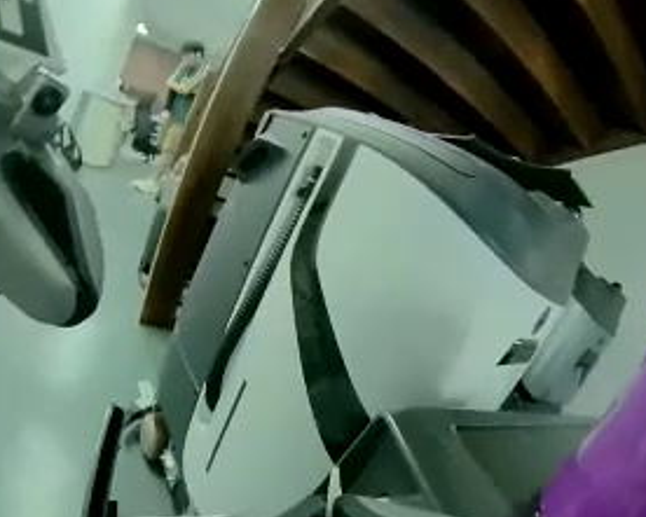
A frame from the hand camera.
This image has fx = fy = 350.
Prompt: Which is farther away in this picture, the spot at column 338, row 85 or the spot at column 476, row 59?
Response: Between the spot at column 338, row 85 and the spot at column 476, row 59, the greater distance from the camera belongs to the spot at column 338, row 85.

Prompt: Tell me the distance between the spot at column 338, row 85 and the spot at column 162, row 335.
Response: The distance from the spot at column 338, row 85 to the spot at column 162, row 335 is 1.38 metres.

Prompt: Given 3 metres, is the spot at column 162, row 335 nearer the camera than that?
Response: Yep

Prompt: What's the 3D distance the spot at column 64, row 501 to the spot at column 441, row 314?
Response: The segment joining the spot at column 64, row 501 and the spot at column 441, row 314 has a length of 1.04 metres.

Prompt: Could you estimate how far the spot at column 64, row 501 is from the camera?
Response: From the viewpoint of this photo, the spot at column 64, row 501 is 0.68 metres away.

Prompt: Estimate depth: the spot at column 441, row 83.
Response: The camera sees the spot at column 441, row 83 at a depth of 1.36 metres.

